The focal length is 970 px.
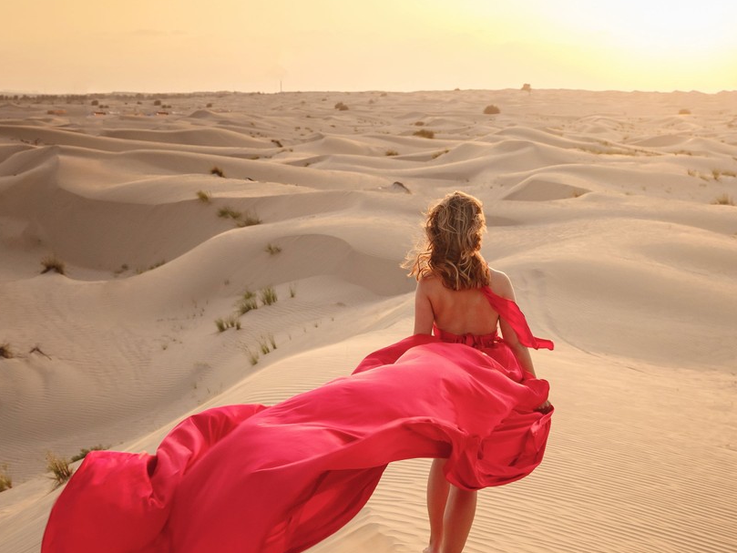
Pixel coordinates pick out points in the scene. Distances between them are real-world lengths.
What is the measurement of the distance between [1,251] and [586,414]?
19.5m

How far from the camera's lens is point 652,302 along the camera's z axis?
14750 mm

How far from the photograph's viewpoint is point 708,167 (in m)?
34.3

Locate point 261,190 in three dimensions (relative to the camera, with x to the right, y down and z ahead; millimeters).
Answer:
(-2822, -2271, 27227)

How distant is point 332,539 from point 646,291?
35.5 ft

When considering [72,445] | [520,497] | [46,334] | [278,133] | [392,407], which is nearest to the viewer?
[392,407]

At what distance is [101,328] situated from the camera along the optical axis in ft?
58.8

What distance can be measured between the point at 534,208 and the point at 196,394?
41.5ft

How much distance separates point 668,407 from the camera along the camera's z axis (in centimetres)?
918

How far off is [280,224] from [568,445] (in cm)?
1409

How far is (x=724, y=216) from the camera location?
21900 millimetres

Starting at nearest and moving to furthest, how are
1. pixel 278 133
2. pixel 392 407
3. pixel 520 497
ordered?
pixel 392 407, pixel 520 497, pixel 278 133

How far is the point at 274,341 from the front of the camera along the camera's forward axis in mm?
14965

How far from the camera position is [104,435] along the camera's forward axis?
519 inches

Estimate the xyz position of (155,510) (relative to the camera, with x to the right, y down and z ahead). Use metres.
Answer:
(-0.66, 0.73, 3.05)

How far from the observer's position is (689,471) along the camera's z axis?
23.5 feet

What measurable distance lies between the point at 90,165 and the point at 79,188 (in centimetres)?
254

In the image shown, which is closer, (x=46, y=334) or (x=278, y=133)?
(x=46, y=334)

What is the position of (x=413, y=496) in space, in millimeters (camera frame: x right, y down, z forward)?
(280, 1355, 5868)

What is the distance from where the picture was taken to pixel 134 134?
40543mm

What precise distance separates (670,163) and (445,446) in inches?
1252

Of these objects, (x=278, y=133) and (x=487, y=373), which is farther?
(x=278, y=133)

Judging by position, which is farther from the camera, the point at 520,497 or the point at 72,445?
the point at 72,445
